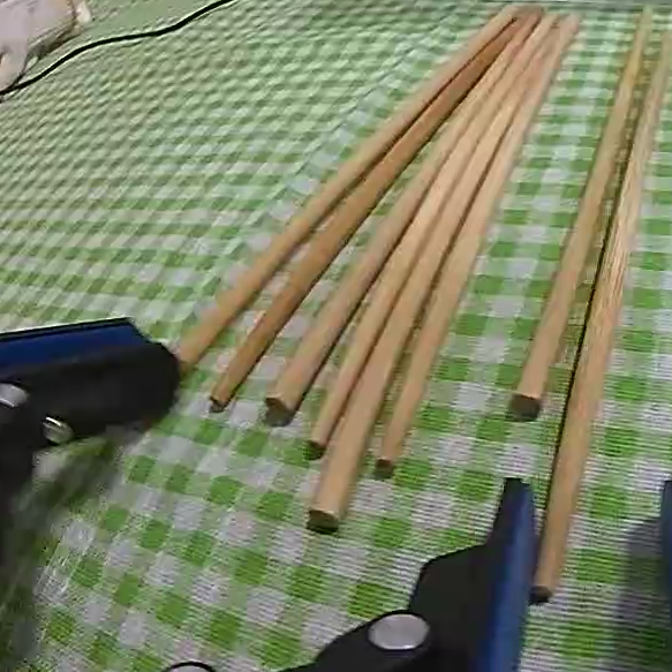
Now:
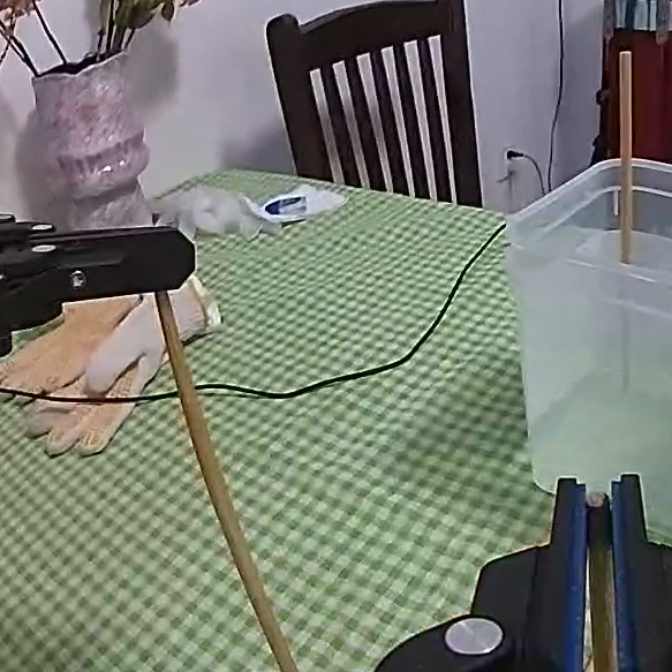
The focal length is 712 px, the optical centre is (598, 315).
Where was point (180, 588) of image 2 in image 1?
[46, 193]
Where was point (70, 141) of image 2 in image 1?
out of view
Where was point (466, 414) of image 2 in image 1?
out of view
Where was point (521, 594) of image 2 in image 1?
on the gripper
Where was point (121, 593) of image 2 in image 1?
out of view
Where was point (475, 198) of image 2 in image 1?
out of view
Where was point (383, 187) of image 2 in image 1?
out of view
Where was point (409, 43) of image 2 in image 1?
out of view
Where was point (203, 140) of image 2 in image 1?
out of view
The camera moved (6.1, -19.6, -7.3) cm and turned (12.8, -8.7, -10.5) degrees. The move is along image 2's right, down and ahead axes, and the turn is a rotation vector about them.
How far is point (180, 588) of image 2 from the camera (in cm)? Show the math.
Match in image 1: (46, 193)
Lens distortion: too large to triangulate
Depth by eye: about 34.6 cm
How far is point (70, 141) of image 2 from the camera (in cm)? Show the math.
Match in image 1: out of view, so can't triangulate
Depth by eye: about 59.7 cm
